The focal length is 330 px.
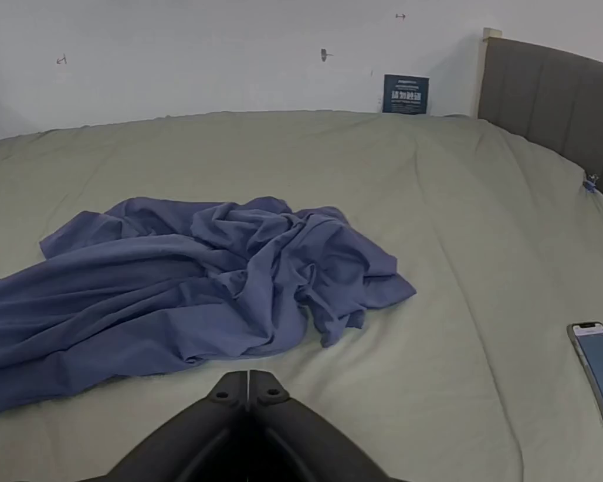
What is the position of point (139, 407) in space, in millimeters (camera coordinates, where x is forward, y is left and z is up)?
(237, 133, -144)

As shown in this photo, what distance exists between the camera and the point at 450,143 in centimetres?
76.9

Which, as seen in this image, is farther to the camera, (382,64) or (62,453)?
(382,64)

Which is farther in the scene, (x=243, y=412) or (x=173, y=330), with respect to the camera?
(x=173, y=330)

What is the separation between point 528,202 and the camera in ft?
1.754

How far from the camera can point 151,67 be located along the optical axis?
989mm

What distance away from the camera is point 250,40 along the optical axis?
3.222ft

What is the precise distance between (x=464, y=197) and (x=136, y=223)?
0.536m

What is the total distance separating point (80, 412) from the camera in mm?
221

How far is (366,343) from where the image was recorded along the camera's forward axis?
1.032 feet

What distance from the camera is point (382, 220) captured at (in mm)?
485

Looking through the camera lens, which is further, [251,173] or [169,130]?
[169,130]

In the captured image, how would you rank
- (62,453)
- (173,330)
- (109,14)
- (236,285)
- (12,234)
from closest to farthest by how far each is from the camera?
(62,453) → (173,330) → (236,285) → (12,234) → (109,14)

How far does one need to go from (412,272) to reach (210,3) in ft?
3.431

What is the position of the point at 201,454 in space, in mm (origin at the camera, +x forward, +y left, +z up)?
(65, 21, -50)

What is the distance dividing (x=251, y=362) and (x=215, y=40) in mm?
1066

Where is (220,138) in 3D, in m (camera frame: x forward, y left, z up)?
(0.780, 0.195, 0.256)

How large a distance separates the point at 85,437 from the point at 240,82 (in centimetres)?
112.0

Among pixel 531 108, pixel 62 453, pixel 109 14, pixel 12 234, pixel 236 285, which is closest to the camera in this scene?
pixel 62 453

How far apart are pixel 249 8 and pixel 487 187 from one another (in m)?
0.904

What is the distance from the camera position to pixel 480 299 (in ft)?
1.191

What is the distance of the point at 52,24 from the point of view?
0.821 metres

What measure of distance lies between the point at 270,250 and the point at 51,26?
50.64 inches
